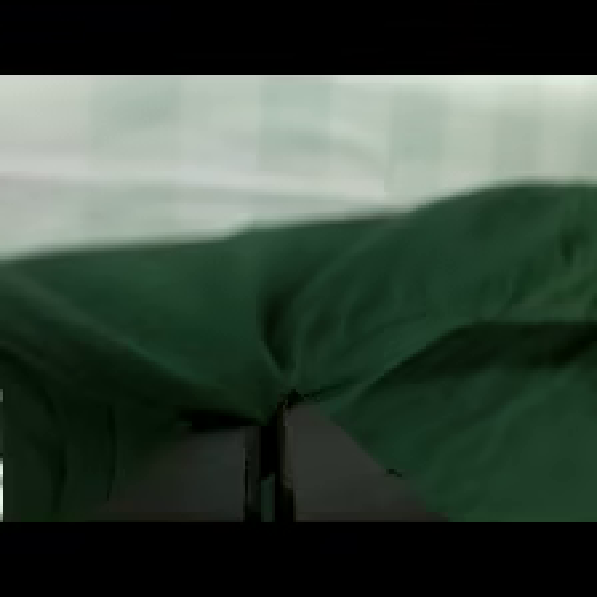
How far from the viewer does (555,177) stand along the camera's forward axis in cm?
40.3

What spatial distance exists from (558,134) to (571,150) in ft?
0.05

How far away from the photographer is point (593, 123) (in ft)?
1.36

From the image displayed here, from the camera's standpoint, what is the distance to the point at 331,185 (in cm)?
32.3

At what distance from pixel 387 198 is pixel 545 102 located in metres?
0.13

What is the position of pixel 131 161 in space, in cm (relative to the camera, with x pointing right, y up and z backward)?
(-6.2, 6.3, -27.3)

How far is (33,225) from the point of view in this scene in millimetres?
256

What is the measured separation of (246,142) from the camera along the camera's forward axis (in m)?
0.30

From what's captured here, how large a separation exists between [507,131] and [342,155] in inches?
4.72

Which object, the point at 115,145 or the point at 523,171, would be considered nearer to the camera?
the point at 115,145

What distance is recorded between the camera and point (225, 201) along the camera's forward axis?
0.30 m

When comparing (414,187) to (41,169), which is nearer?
(41,169)

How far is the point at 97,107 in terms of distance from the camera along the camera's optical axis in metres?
0.26

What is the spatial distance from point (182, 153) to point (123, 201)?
0.03 metres

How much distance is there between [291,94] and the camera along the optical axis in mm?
307

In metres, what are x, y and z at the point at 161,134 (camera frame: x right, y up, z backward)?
(-0.051, 0.076, -0.278)

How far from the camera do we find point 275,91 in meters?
0.30

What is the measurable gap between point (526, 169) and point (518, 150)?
0.043 ft

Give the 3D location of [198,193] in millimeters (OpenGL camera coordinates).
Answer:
(-36, 52, -289)

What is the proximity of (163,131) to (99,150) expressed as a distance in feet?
0.10

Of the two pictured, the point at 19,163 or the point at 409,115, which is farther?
the point at 409,115
